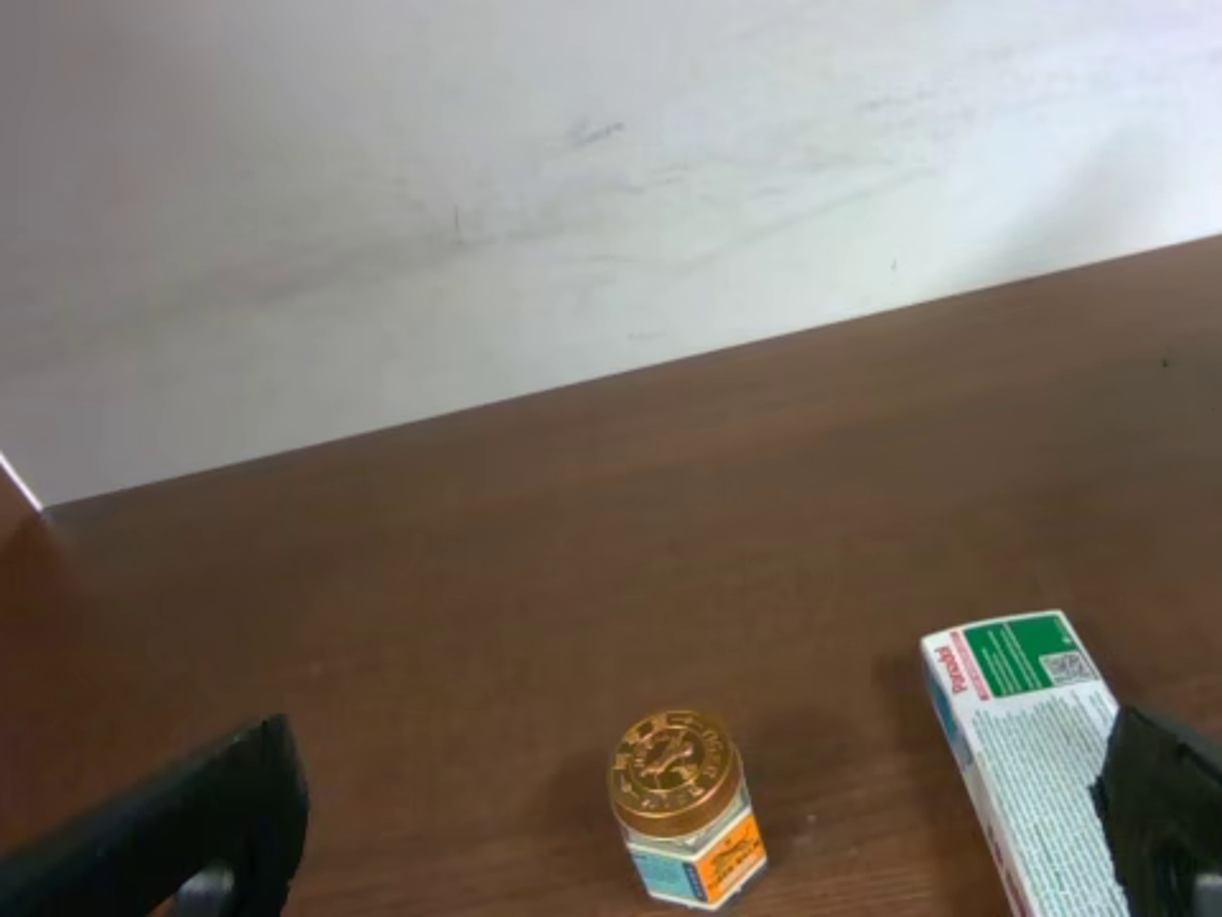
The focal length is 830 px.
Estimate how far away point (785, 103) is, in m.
0.554
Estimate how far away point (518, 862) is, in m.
0.287
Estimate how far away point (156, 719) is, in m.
0.399
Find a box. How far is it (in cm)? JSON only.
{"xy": [1017, 686], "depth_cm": 26.7}
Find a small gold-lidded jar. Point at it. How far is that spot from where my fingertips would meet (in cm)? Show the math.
Where the fingertips would meet: at (702, 754), depth: about 9.5 cm
Small gold-lidded jar: at (675, 785), depth: about 23.5 cm
Ahead = object depth - fingertip depth = 23.5 - 9.5 = 14.0 cm
Right of the fingertips: about -0.9 cm
Down from the fingertips: about 5.9 cm
Distance = sqrt(ahead^2 + right^2 + down^2) = sqrt(14.0^2 + (-0.9)^2 + 5.9^2) = 15.2 cm
